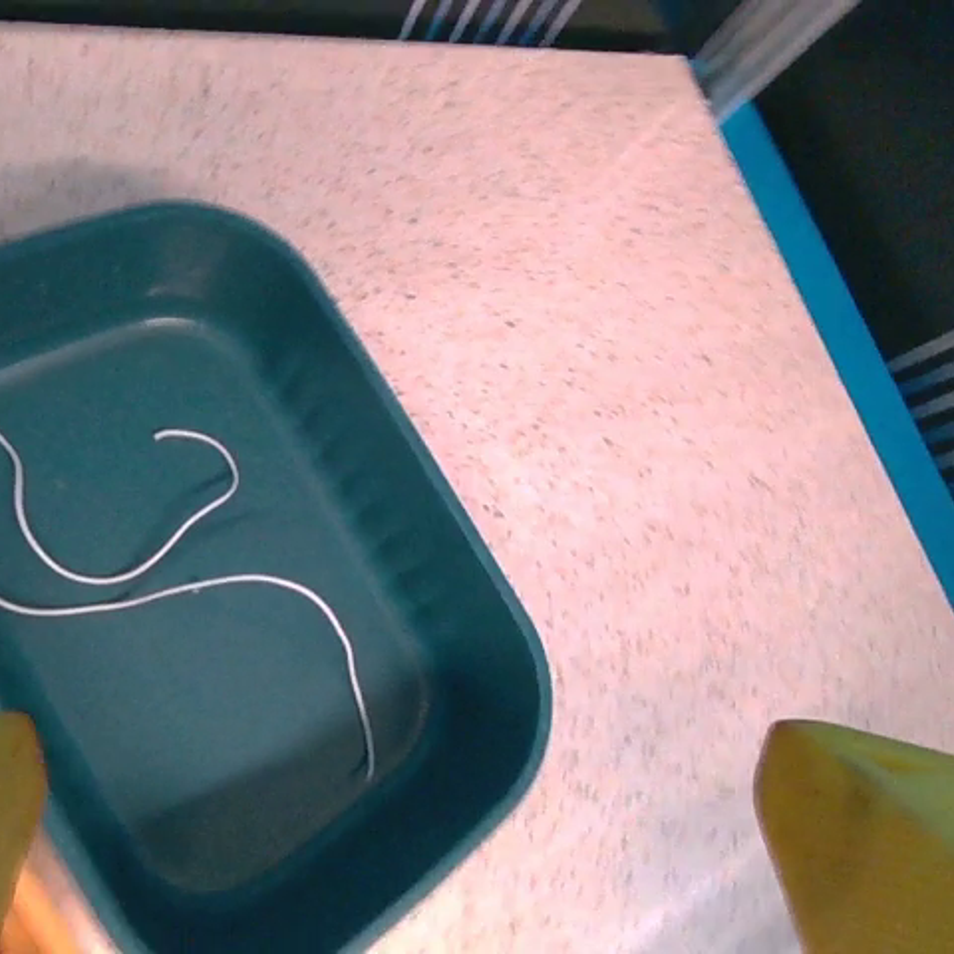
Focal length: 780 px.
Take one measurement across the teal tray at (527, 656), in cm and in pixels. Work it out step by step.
Actual size ≈ 24.5 cm
Edge pixels: (13, 241), (398, 914)
Apparent size = √((398 - 13)² + (914 - 241)²) = 775 px
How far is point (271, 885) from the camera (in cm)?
27.3
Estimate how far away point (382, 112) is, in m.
0.422
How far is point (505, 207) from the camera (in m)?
0.435
